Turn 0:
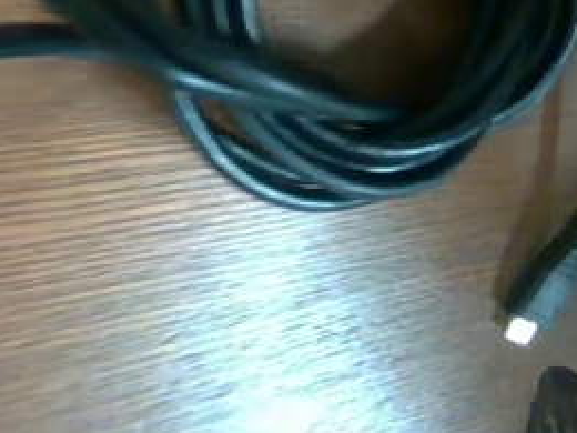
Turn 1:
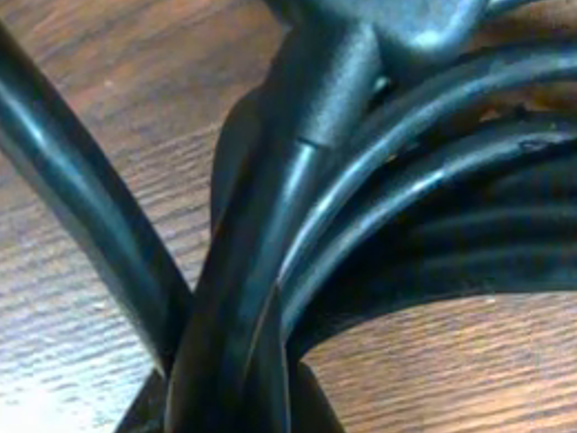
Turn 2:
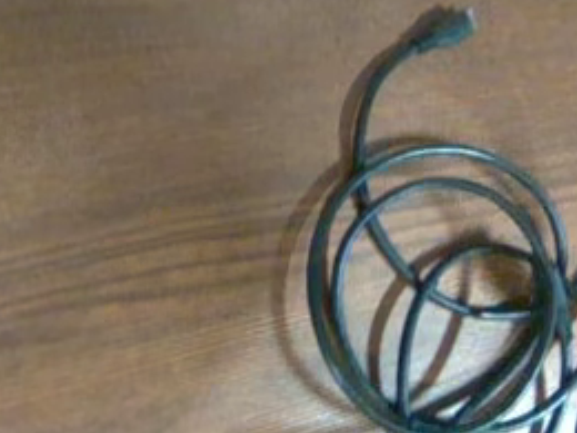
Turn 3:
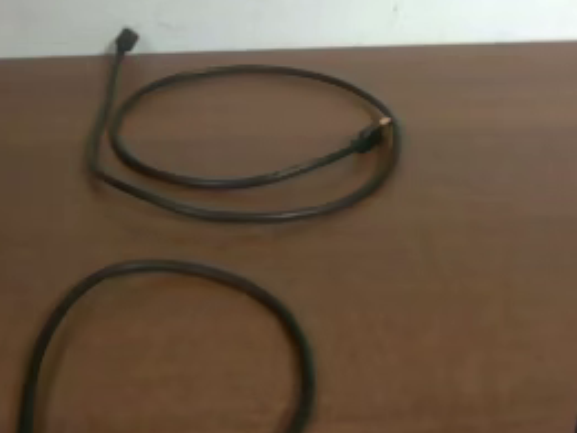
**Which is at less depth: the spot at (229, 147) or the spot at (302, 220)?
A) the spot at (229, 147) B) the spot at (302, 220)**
B) the spot at (302, 220)

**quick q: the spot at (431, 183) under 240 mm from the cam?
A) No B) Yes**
A) No

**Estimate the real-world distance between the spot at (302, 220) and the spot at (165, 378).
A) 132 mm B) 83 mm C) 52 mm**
A) 132 mm

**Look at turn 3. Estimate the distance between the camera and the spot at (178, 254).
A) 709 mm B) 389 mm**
B) 389 mm

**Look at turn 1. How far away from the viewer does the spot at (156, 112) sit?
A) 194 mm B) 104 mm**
B) 104 mm

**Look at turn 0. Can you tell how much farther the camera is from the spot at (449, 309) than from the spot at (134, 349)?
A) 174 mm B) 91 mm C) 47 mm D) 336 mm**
C) 47 mm

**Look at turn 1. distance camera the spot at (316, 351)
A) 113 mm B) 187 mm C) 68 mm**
A) 113 mm

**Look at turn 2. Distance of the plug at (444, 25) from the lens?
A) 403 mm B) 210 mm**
A) 403 mm

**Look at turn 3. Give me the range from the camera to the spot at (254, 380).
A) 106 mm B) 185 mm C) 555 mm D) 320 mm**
D) 320 mm

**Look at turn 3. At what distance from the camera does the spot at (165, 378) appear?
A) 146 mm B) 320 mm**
B) 320 mm

